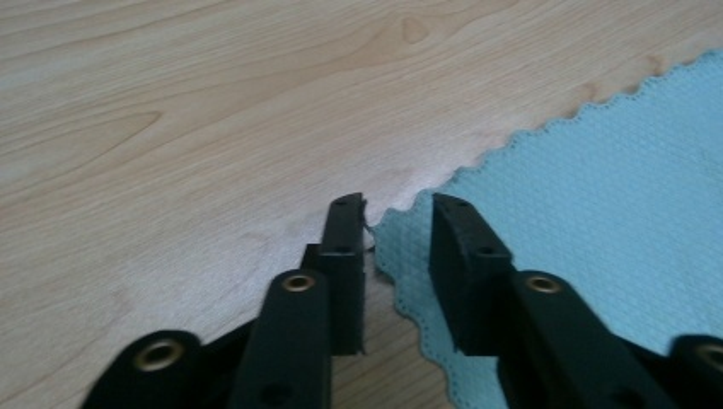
**Question:** Measured from the camera, is the surface at (669,247) farther than the surface at (665,31)? Return a boolean.
**Answer:** False

**Question:** Please tell me the depth of the cloth near (597,212) as seen from the camera. Give it in centimetres. Number only.
**Answer:** 12.0

**Question:** So how far away from us is the surface at (679,247) in this picture, in centimetres? Number only.
**Answer:** 11.4

